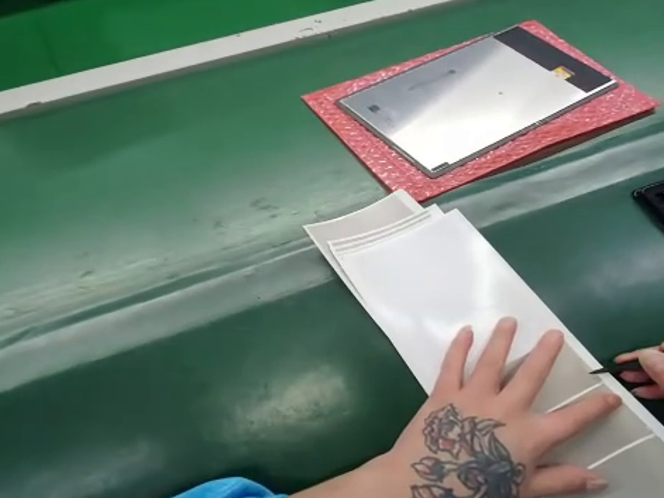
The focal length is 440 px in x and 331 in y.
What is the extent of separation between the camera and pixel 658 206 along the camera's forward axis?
321 millimetres

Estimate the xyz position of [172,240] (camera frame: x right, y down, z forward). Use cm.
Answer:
(-12.9, -0.9, 38.1)

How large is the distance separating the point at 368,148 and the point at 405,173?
0.159 feet

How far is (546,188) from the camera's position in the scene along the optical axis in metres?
0.34

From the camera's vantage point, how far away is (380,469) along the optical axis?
23.8cm

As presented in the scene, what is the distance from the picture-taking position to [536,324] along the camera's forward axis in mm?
294

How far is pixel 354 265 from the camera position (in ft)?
1.04

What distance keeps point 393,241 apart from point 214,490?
229mm

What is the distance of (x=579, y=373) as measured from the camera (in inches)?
11.17

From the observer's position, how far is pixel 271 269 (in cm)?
34.9

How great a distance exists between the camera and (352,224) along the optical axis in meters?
0.33

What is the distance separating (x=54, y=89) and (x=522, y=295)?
511 mm

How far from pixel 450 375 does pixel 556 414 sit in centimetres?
6.8

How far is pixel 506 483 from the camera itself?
223 mm

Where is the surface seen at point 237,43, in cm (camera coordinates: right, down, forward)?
(-9.5, -28.4, 47.6)

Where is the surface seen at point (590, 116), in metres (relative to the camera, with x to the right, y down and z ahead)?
(0.239, -0.162, 0.380)
